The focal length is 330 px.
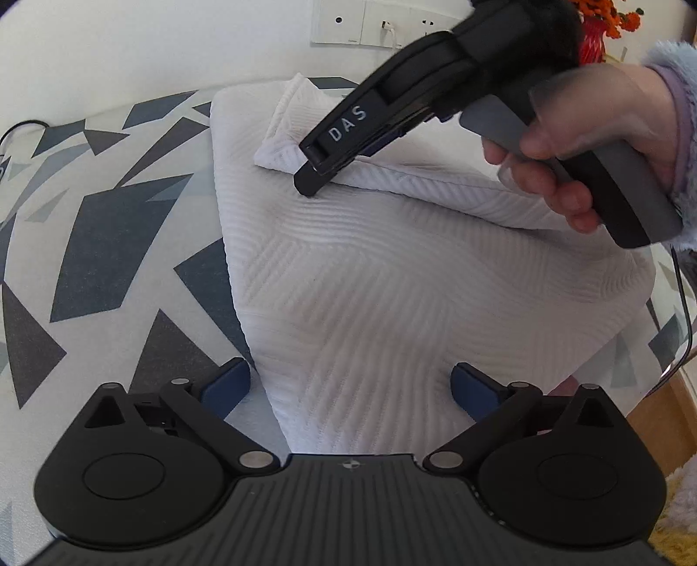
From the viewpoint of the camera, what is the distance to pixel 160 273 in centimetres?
18.9

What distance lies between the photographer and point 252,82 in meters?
0.445

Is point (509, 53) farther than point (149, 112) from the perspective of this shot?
No

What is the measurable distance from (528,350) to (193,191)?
10.61 inches

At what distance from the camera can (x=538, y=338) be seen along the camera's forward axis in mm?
154

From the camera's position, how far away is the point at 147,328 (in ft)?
0.537

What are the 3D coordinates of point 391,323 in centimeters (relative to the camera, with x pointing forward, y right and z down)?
(15.4, 2.0, 1.6)

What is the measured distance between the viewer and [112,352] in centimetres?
15.0

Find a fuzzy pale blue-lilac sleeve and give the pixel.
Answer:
(680, 87)

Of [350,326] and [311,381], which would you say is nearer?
[311,381]

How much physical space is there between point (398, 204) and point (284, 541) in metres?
0.203

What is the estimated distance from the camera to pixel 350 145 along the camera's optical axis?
143 mm

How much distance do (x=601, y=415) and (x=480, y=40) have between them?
134 millimetres

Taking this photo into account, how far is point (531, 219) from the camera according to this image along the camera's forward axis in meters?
0.199

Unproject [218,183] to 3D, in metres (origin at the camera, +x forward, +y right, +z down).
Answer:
(0.219, -0.097, -0.078)

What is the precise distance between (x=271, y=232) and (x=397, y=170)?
0.299 ft

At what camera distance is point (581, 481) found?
0.044 m

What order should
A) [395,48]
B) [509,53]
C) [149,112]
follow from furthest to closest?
[395,48] > [149,112] > [509,53]
